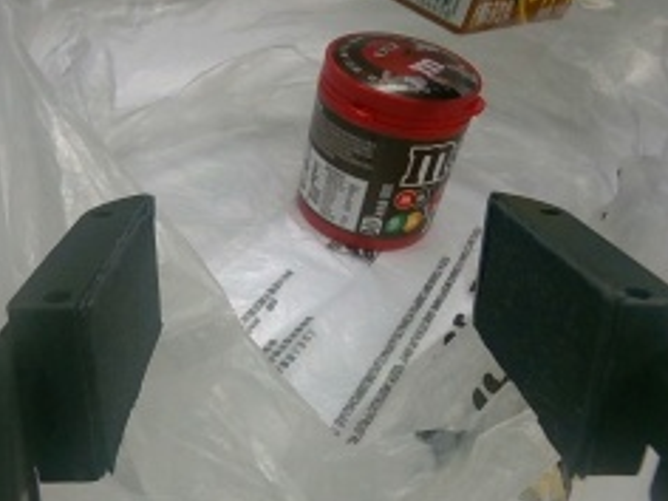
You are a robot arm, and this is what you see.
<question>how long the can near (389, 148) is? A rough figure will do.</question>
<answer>9 cm</answer>
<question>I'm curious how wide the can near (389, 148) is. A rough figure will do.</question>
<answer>6 cm</answer>
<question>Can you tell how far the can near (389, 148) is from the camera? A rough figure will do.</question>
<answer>24 cm</answer>
